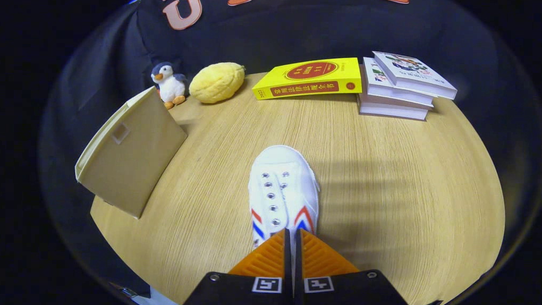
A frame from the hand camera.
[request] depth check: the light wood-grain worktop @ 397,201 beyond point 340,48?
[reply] No.
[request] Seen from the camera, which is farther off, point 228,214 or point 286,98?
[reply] Point 286,98, it's more distant.
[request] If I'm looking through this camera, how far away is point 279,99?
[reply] 42.9 centimeters.
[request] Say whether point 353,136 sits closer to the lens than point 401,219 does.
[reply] No.
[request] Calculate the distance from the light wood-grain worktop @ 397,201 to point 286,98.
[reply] My estimate is 36.2 centimeters.
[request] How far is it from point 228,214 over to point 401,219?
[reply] About 24.4 centimeters, straight-line.
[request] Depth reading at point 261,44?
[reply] Somewhere near 59.0 centimeters.
